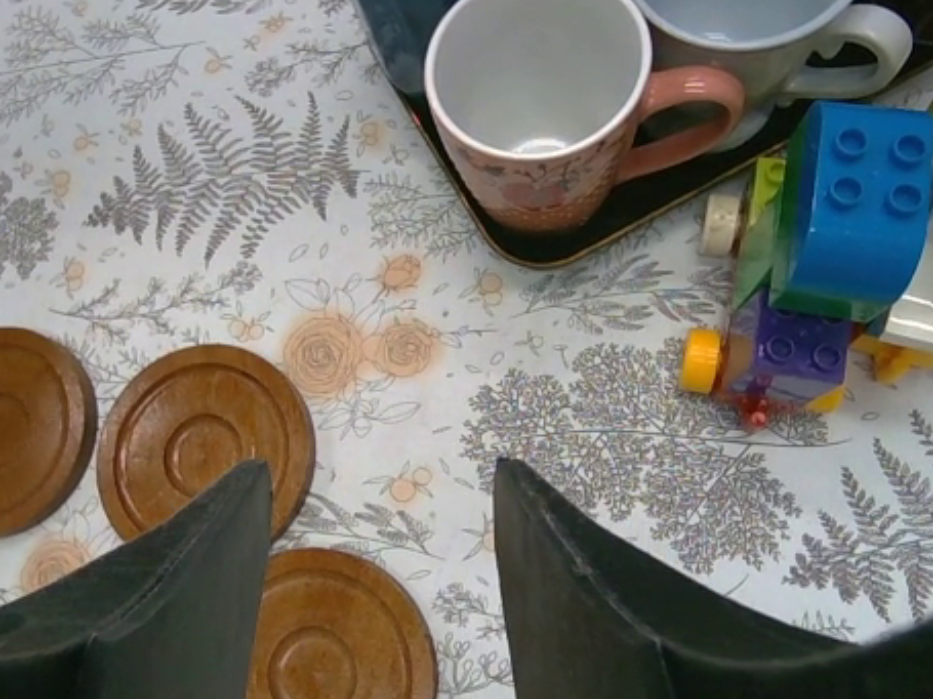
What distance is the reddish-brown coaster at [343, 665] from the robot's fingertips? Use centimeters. 22.9
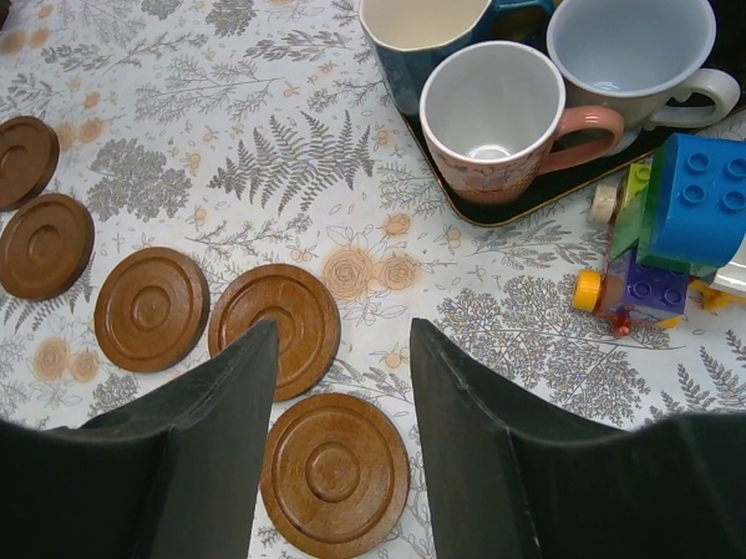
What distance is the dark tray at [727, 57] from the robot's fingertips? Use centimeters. 29.7
